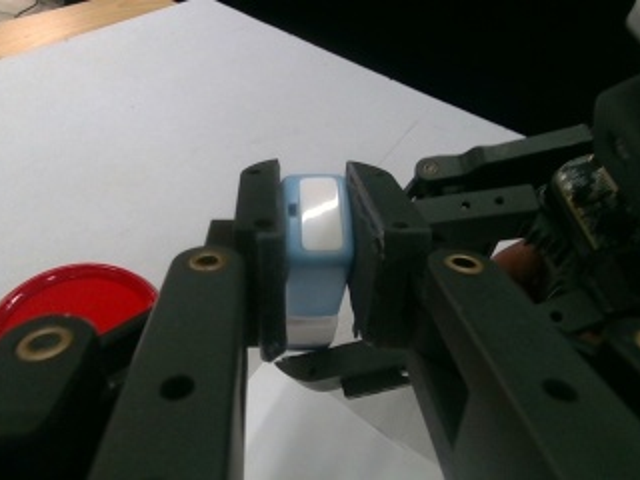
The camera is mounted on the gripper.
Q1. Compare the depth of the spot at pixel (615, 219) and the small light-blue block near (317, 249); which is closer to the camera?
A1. the small light-blue block near (317, 249)

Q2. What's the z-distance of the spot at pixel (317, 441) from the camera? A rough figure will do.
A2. roughly 188 millimetres

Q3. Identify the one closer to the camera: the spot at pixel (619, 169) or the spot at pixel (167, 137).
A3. the spot at pixel (619, 169)

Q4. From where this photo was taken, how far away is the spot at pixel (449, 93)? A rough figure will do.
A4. roughly 659 millimetres

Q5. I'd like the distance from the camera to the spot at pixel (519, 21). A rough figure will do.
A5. roughly 591 millimetres

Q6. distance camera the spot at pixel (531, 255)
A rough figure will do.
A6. roughly 157 millimetres

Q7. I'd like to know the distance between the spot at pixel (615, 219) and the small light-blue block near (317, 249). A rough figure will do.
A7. roughly 86 millimetres

